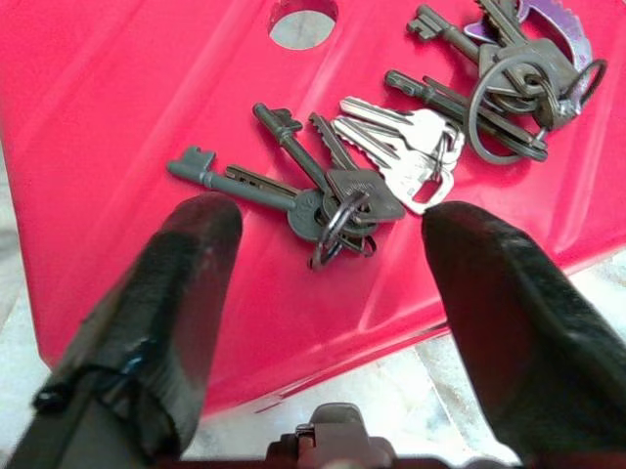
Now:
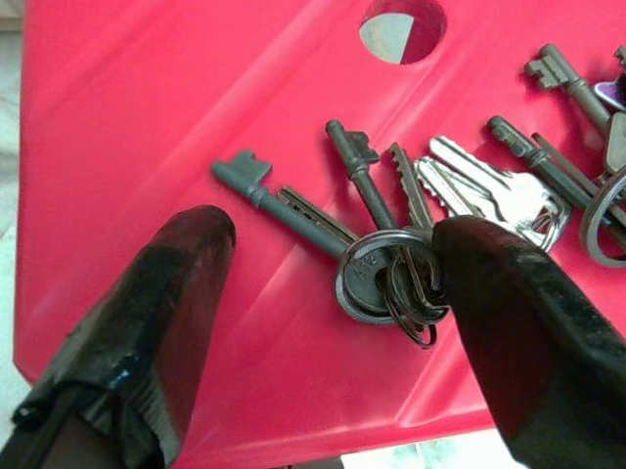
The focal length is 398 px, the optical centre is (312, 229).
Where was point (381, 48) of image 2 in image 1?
[289, 40]
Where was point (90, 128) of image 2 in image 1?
[57, 151]
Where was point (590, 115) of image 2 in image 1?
[465, 52]
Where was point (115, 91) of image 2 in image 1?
[73, 118]
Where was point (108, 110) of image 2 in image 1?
[69, 135]
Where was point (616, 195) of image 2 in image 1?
[484, 103]
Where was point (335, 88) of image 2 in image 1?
[252, 77]
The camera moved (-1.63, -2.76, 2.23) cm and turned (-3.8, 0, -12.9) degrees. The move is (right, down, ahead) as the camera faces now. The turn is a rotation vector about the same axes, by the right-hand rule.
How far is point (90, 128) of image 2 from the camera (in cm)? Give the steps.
In image 1: (57, 151)
Lens distortion: small
Corrected for the turn = (57, 151) rotated by (3.8, 0, 12.9) degrees = (79, 67)
Disparity in y = 67 - 128 = -61 px
Pixels from centre = 67 - 229 = -162 px
Depth = (focal length · move down - pixels from centre · move ahead) / disparity = (398 · (-2.76) - (-162) · 2.23) / (-61) = (-1098.48 - (-361.26)) / (-61) = -737.22 / (-61) = 12.1 cm
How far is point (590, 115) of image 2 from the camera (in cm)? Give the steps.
In image 1: (465, 52)
Lens distortion: small
Corrected for the turn = (465, 52) rotated by (3.8, 0, 12.9) degrees = (509, 60)
Disparity in x = 509 - 590 = -81 px
Pixels from centre = 509 - 312 = 197 px
Depth = (focal length · move right - pixels from centre · move ahead) / disparity = (398 · (-1.63) - 197 · 2.23) / (-81) = (-648.74 - 439.31) / (-81) = -1088.05 / (-81) = 13.4 cm
